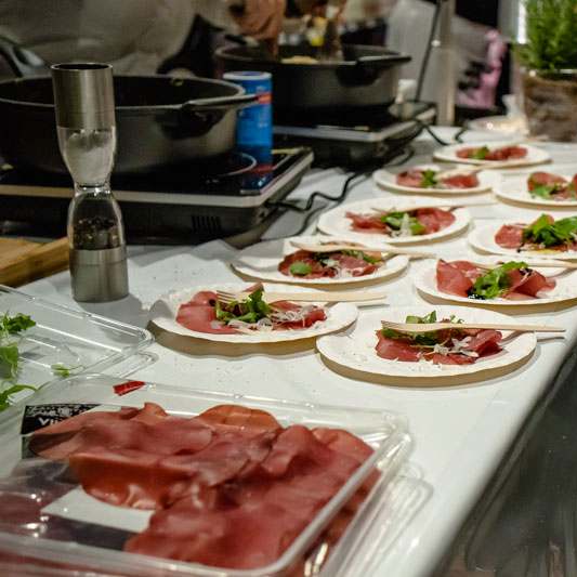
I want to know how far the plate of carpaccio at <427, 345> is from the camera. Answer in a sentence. The plate of carpaccio at <427, 345> lies at roughly 1.386 metres from the camera.
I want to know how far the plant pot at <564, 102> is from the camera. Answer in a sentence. The plant pot at <564, 102> lies at roughly 2.445 metres from the camera.
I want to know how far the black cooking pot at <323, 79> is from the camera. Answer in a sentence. The black cooking pot at <323, 79> lies at roughly 2.083 metres from the camera.
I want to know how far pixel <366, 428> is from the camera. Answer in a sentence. Pixel <366, 428> lies at roughly 1.178 metres from the camera.
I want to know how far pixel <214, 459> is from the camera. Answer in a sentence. Pixel <214, 459> lies at roughly 1.108 metres from the camera.
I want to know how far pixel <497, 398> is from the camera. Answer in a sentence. Pixel <497, 398> lies at roughly 1.286 metres from the camera.
